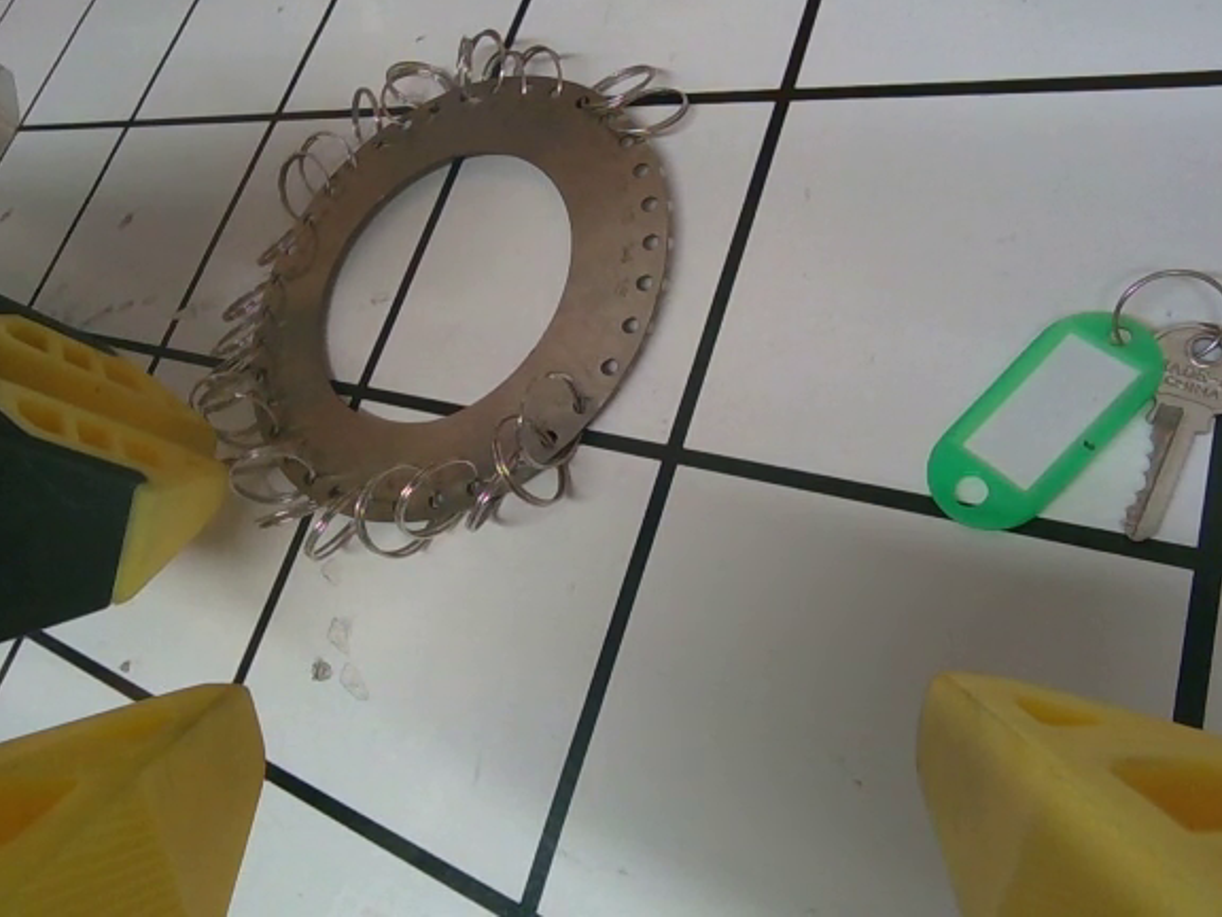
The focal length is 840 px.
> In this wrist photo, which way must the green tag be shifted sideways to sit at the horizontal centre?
left
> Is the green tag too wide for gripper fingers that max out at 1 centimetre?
yes
